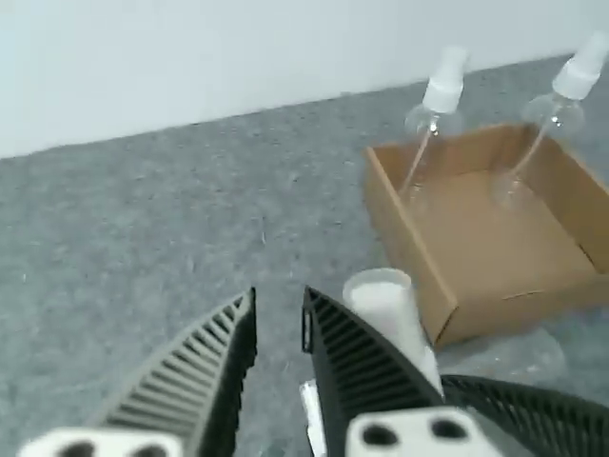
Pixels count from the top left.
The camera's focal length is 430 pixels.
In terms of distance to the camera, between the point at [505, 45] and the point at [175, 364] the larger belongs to the point at [505, 45].
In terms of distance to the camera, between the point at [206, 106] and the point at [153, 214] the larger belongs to the point at [206, 106].
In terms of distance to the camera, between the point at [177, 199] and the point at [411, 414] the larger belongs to the point at [177, 199].
